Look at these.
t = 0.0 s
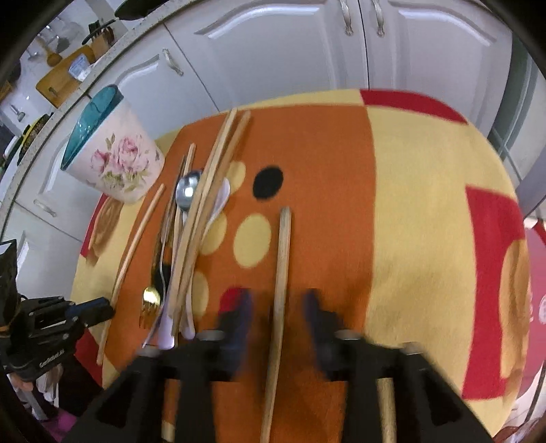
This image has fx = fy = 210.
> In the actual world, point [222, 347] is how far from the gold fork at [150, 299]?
127 millimeters
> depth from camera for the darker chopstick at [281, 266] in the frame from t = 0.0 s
136 millimeters
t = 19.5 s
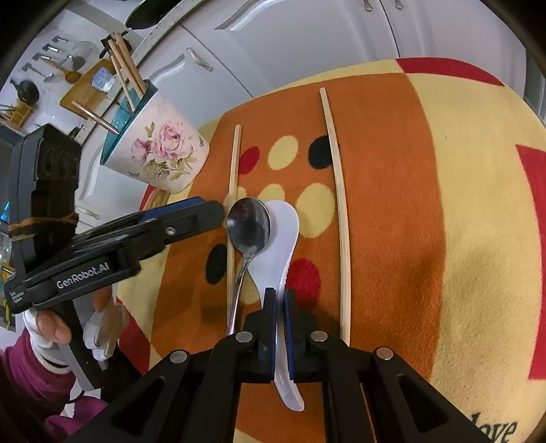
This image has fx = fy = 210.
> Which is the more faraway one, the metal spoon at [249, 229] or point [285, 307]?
the metal spoon at [249, 229]
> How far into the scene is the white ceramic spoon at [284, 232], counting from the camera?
136 millimeters
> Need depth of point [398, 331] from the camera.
89 millimeters
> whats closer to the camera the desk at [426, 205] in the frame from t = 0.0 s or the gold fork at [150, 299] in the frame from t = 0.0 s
the desk
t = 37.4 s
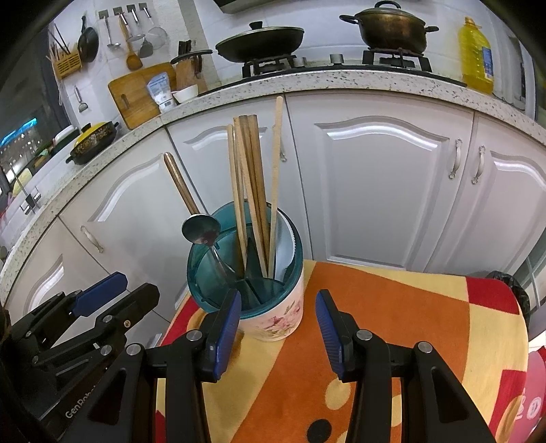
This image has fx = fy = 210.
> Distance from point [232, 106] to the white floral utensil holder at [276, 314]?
512 millimeters
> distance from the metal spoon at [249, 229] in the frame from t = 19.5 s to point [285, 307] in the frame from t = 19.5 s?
62 millimeters
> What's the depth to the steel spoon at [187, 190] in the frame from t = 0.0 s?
173 millimeters
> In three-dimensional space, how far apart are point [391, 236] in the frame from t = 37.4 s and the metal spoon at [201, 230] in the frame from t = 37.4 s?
577 millimeters
